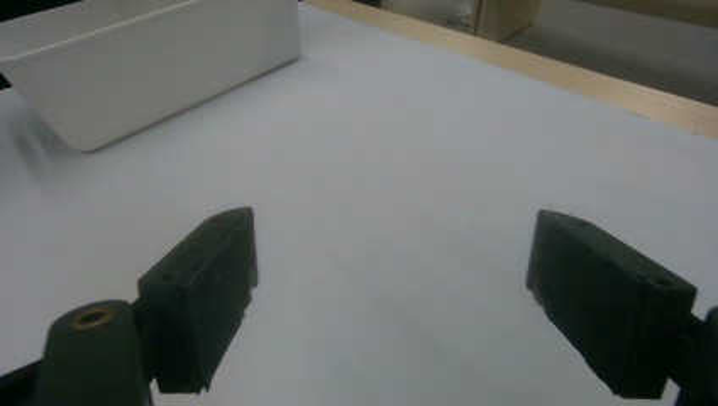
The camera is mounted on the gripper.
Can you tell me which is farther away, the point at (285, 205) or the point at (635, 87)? The point at (635, 87)
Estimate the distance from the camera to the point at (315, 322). Approximately 8.3 in
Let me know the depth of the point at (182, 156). Approximately 12.9 in
